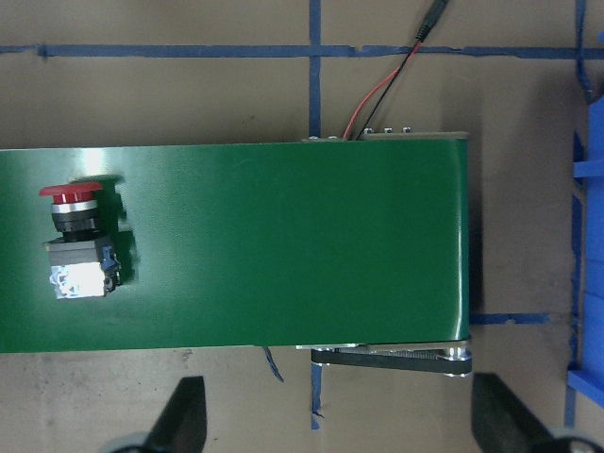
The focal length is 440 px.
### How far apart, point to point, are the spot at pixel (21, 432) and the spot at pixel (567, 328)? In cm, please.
51 cm

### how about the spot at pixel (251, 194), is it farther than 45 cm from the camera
no

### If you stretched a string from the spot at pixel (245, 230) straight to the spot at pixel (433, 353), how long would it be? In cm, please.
17 cm

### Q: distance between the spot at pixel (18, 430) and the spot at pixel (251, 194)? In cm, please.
32 cm

